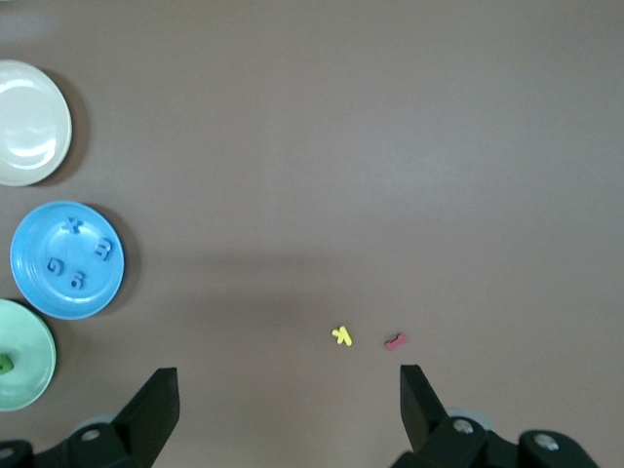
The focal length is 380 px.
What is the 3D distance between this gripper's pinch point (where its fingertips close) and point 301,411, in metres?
0.536

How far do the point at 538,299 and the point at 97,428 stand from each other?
64.5 centimetres

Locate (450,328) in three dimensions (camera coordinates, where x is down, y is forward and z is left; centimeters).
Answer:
(15.0, 61.0, -22.1)

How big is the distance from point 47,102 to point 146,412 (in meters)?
0.693

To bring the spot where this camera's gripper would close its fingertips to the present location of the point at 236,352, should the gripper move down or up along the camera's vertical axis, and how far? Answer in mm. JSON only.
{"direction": "down", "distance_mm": 139}

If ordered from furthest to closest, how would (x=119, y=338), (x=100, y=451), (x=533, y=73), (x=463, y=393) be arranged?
1. (x=119, y=338)
2. (x=463, y=393)
3. (x=533, y=73)
4. (x=100, y=451)

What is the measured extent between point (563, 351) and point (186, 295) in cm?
62.2

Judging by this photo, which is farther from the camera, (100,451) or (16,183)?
(16,183)

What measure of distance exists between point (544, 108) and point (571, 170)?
0.103 m

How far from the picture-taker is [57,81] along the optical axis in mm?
626

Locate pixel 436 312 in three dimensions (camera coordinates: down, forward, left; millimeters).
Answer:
(125, 610, -197)

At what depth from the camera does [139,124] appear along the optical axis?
2.039 ft

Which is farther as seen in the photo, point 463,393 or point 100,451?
point 463,393

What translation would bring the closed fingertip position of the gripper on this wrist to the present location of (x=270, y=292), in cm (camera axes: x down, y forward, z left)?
(3.6, 46.5, 6.2)

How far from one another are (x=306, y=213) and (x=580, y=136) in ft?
1.431

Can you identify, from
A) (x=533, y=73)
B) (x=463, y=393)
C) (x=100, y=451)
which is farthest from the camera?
(x=463, y=393)

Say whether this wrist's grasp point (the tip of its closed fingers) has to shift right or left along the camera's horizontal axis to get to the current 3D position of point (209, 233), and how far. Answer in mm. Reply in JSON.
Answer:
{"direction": "left", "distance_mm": 164}

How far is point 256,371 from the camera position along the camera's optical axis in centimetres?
64.2

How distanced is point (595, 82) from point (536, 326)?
1.255ft

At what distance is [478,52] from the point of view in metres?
0.571

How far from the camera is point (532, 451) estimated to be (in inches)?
3.62

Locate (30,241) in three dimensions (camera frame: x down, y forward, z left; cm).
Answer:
(1.0, 63.6, 48.3)

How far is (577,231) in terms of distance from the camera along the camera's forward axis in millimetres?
581

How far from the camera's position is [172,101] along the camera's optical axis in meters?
0.614

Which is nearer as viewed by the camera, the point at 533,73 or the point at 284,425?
the point at 533,73

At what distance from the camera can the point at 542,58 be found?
0.565 meters

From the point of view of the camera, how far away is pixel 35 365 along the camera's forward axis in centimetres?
65.8
